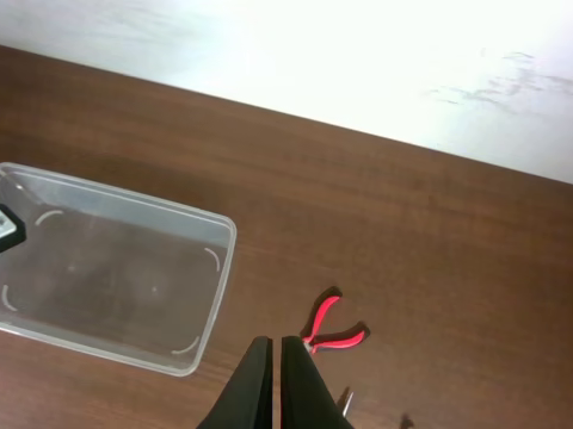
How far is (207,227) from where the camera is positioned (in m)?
0.489

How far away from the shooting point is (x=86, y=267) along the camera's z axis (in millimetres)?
526

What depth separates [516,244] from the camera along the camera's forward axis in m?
0.602

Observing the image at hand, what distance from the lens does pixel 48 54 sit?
0.646 metres

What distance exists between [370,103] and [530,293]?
1.200ft

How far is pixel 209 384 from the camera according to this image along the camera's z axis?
488 mm

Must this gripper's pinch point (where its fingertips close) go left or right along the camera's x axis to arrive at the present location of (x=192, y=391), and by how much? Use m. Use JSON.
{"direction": "left", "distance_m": 0.115}

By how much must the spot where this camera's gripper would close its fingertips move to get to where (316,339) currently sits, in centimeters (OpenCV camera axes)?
(4.4, 13.3, 42.7)

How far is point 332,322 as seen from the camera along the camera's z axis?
20.95 inches

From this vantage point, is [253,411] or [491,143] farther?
[491,143]

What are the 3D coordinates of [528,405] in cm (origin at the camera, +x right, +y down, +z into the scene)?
(31.7, 25.2, 51.7)

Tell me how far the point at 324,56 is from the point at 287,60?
55mm

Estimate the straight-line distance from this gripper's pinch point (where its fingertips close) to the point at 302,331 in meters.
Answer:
0.447

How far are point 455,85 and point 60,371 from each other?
2.074ft

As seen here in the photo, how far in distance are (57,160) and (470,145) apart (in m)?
0.649

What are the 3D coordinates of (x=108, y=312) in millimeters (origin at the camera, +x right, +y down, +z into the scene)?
(-239, 132, 508)

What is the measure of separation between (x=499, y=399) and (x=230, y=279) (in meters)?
0.390

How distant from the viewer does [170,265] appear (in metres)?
0.539

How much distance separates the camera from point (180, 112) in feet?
2.081

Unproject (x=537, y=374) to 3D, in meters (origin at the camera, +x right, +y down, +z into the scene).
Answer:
(0.340, 0.218, 0.533)

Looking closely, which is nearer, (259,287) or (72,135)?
(259,287)

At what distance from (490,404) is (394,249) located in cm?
23.4

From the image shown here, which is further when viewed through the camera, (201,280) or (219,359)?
(201,280)

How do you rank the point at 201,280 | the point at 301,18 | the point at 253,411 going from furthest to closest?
the point at 201,280
the point at 301,18
the point at 253,411

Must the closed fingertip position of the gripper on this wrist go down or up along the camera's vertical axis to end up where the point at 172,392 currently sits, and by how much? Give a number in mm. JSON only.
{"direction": "down", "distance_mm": 190}

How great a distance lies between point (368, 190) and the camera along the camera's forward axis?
2.012 ft

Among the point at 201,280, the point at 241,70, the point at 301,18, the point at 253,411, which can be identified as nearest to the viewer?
the point at 253,411
